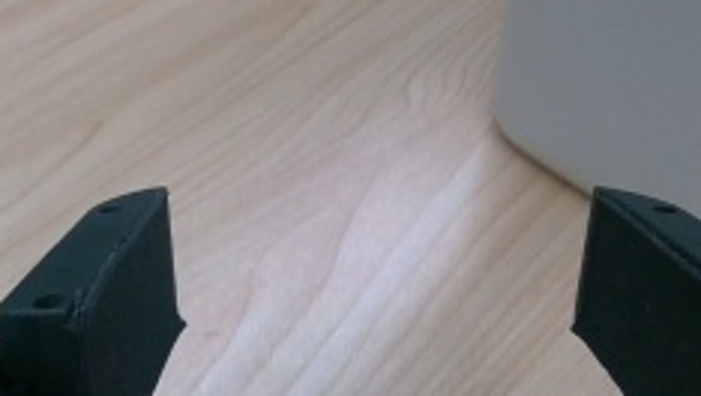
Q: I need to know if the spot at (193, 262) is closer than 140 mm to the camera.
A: no
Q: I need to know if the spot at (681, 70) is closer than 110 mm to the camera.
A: no
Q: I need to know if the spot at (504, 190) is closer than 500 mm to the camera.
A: yes
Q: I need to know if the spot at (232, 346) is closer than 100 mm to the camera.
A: no
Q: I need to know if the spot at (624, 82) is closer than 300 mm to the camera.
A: yes
